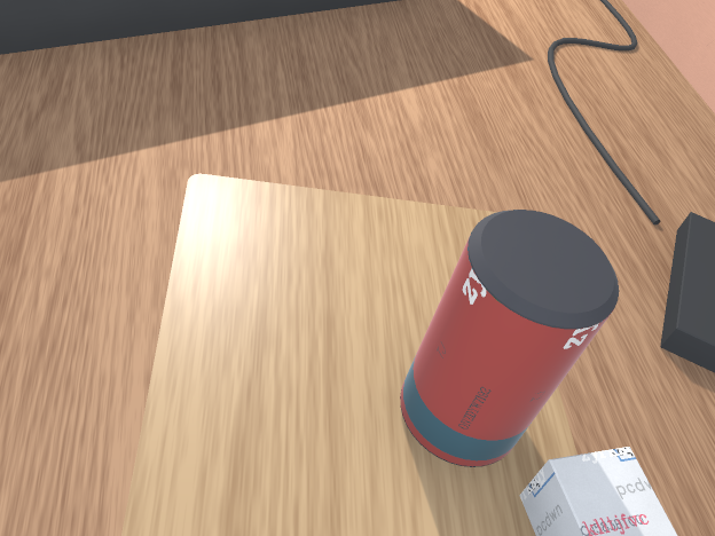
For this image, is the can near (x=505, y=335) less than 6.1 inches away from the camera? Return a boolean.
False
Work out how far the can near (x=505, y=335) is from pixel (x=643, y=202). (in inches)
That's roughly 12.3 inches.
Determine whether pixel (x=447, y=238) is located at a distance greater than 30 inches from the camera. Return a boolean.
False
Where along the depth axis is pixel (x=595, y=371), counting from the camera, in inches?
Its depth is about 16.4 inches.
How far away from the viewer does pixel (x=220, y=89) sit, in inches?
Pixel (x=220, y=89) sits about 20.8 inches away.
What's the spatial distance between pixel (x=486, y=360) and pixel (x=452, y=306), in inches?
I get 1.1 inches.
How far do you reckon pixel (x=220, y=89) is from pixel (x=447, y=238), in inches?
My estimate is 8.2 inches.
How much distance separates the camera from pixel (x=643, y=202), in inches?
Its depth is about 21.1 inches.
